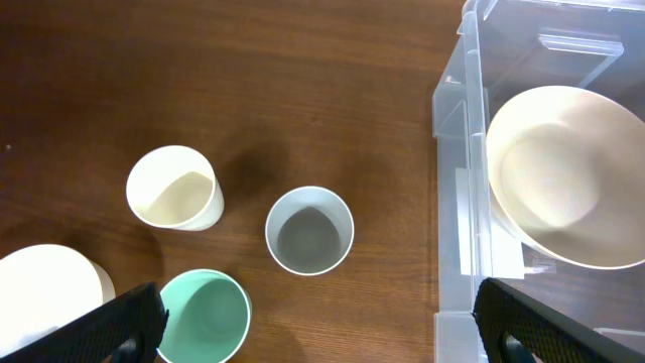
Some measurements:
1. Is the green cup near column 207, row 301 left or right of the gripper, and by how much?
Left 4.7 inches.
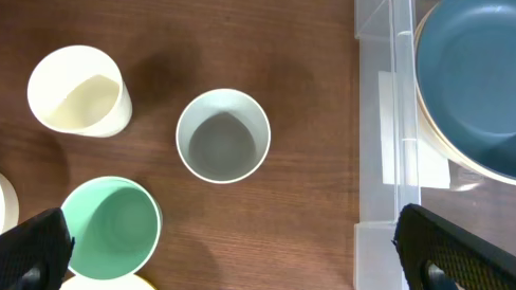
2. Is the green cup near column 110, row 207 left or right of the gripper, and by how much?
Left 4.8 inches.
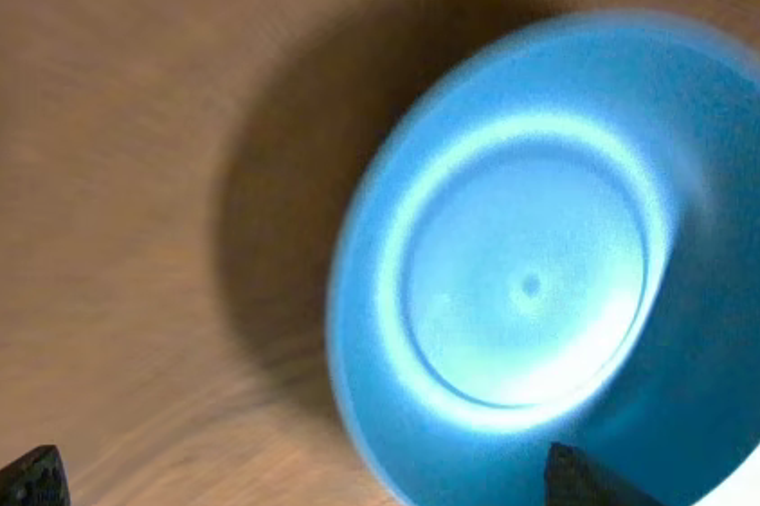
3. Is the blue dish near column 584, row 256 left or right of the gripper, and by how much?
Right 5.0 inches.
